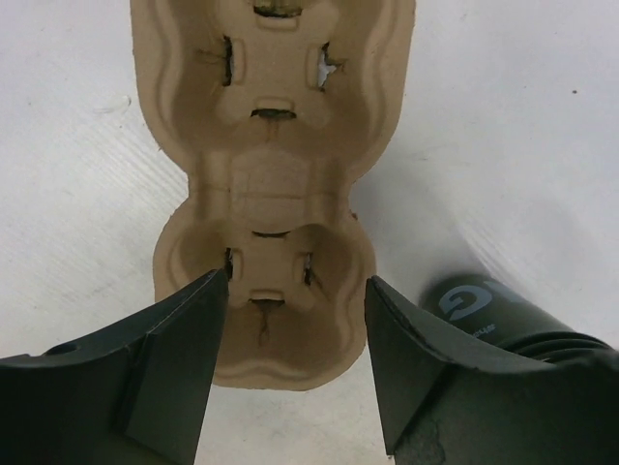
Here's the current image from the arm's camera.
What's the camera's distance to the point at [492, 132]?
About 0.226 meters
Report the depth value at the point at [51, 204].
About 0.232 meters
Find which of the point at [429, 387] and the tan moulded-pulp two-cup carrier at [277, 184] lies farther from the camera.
The tan moulded-pulp two-cup carrier at [277, 184]
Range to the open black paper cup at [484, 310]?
About 0.201 meters
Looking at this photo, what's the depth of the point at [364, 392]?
About 0.294 meters
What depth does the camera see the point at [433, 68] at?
About 0.212 meters
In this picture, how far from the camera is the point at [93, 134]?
About 0.218 meters
